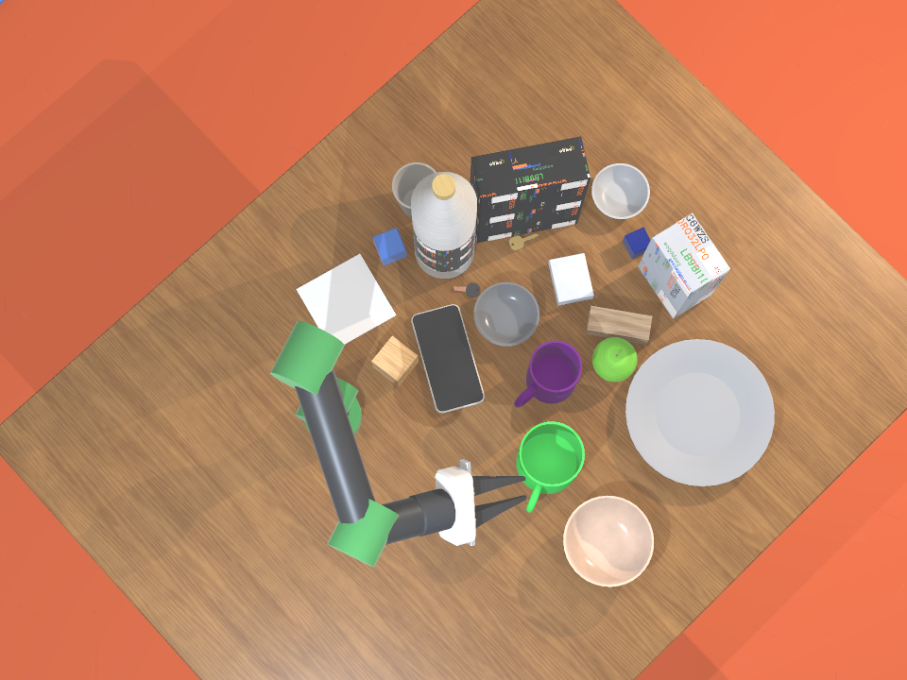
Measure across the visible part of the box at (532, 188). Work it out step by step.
Physical size ≈ 15.3 cm
Edge pixels: (477, 199), (589, 178)
Size in the image = √((589 − 477)² + (199 − 178)²) = 114 px
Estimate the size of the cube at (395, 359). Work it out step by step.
Physical size ≈ 5.2 cm
Edge pixels: (383, 375), (406, 346)
Size in the image = √((406 − 383)² + (375 − 346)²) = 37 px
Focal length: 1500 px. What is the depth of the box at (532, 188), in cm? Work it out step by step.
Depth = focal length × physical size ÷ size in the image = 1500 × 15.3 ÷ 114 = 201.3 cm
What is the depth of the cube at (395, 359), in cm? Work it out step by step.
Depth = focal length × physical size ÷ size in the image = 1500 × 5.2 ÷ 37 = 210.8 cm
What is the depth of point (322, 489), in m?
2.133
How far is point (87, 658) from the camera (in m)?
2.753
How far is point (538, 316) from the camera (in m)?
2.160
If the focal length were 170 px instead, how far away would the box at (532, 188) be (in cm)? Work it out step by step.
Depth = focal length × physical size ÷ size in the image = 170 × 15.3 ÷ 114 = 22.8 cm
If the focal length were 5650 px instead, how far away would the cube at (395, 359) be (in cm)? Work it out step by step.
Depth = focal length × physical size ÷ size in the image = 5650 × 5.2 ÷ 37 = 794.1 cm
